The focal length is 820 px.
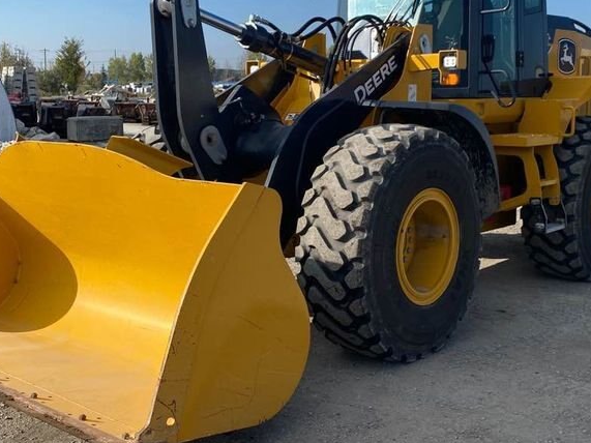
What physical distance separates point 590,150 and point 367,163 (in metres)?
2.79

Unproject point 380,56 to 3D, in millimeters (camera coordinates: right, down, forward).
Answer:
(496, -969, 4839)

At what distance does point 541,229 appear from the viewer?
19.7 ft

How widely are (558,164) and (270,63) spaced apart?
2239mm

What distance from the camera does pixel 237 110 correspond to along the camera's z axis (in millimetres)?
4892

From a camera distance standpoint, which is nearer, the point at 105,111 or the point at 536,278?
the point at 536,278

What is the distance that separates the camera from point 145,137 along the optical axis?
5.72 m

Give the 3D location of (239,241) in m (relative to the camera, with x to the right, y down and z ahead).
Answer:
(-0.21, 0.08, 3.15)

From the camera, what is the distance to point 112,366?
3671 mm

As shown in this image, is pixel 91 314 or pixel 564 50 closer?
pixel 91 314

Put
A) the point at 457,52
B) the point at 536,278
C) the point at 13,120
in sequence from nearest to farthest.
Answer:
the point at 457,52
the point at 536,278
the point at 13,120

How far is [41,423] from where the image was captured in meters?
3.58

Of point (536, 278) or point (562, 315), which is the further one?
point (536, 278)

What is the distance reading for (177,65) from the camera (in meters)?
4.20

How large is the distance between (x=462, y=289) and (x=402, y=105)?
42.0 inches

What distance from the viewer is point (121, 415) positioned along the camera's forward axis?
307cm

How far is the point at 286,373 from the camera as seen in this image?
3390mm

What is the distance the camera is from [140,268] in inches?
160

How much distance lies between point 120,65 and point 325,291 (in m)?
72.9

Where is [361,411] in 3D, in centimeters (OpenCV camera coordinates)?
(29, 85, 374)

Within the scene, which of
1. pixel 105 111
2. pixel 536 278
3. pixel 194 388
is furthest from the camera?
pixel 105 111

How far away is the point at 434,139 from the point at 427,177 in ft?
0.67

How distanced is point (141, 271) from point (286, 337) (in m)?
1.03
